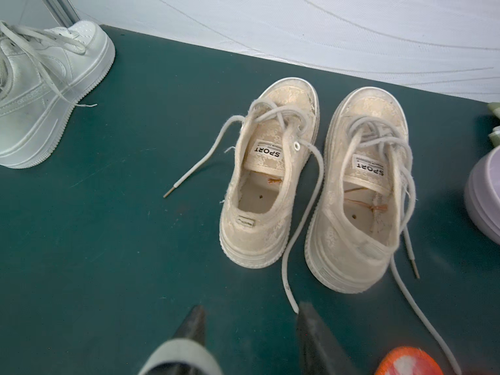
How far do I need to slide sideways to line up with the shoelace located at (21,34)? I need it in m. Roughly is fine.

left by 0.30 m

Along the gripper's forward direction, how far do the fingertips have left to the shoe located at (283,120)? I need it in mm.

183 mm

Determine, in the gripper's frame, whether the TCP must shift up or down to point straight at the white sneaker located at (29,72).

up

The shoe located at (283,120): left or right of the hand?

right

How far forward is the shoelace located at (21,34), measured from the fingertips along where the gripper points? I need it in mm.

279 mm

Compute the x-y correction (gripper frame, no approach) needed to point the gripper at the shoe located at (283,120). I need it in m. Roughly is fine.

right by 0.04 m, up by 0.05 m

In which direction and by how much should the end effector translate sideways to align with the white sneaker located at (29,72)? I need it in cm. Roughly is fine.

left by 29 cm

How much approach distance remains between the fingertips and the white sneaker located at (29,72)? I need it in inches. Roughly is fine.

10 in

